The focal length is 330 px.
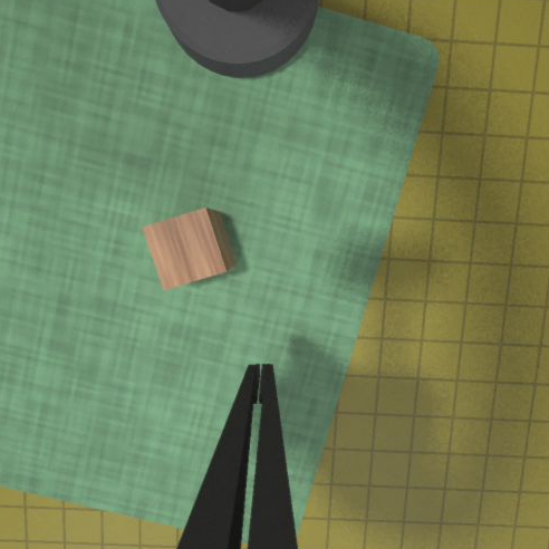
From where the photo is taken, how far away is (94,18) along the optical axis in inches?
7.55

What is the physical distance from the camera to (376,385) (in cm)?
21.9

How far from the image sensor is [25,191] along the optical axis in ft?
0.679

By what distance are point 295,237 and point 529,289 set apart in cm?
15.5

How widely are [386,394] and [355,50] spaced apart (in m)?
0.215

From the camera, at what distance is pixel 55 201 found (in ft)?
0.680

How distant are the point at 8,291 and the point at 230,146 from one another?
167 mm

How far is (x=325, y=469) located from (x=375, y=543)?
0.222ft

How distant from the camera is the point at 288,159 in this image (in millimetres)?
199

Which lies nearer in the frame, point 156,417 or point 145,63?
point 145,63

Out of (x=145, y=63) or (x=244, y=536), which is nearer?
(x=145, y=63)

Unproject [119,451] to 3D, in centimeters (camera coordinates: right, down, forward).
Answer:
(-10.2, 11.8, 22.9)

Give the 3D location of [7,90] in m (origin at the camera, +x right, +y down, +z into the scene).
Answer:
(-0.157, -0.109, 0.199)

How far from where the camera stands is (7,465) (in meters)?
0.233

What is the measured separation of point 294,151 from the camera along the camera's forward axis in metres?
0.198

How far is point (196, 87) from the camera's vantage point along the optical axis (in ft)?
0.640
